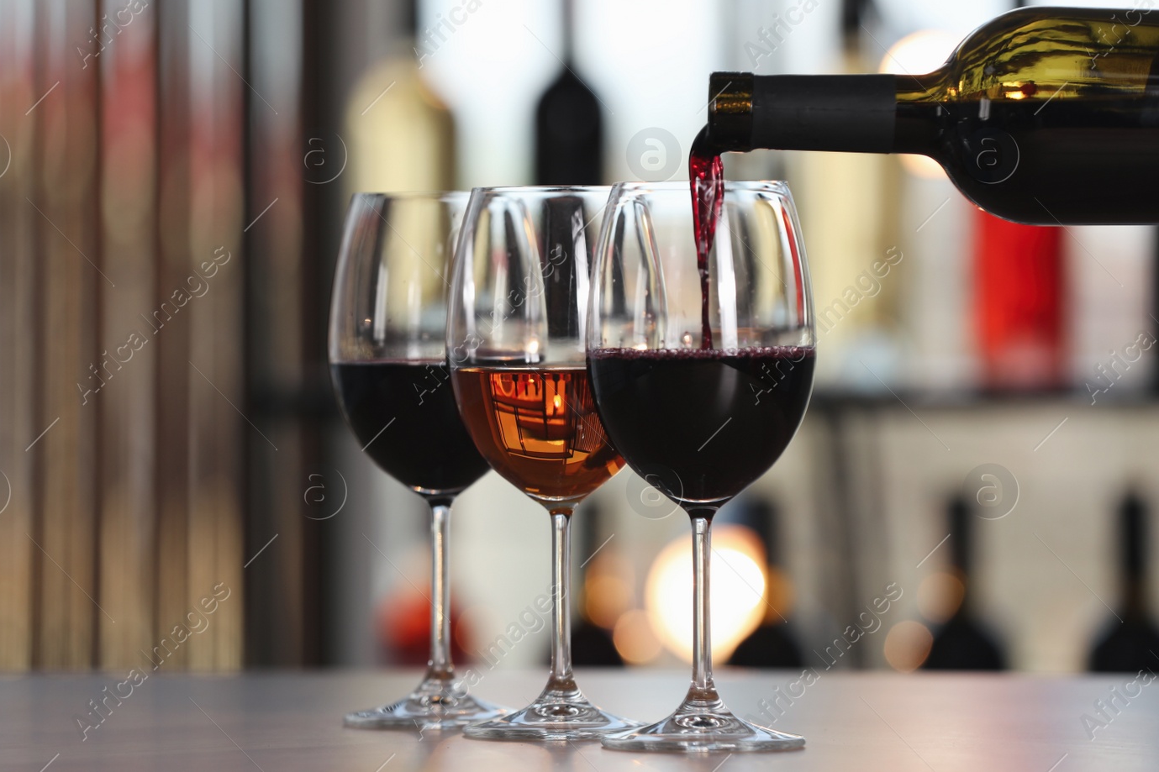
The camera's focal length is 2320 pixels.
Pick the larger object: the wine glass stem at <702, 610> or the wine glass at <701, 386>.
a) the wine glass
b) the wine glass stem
a

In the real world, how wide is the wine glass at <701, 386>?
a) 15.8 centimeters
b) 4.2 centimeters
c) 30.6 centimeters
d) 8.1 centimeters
d

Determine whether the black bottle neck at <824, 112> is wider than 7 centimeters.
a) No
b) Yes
a

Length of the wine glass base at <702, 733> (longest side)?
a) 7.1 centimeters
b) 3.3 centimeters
a

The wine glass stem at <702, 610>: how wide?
0.6 centimeters

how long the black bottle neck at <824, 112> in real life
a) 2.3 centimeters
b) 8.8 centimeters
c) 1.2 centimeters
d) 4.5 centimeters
b

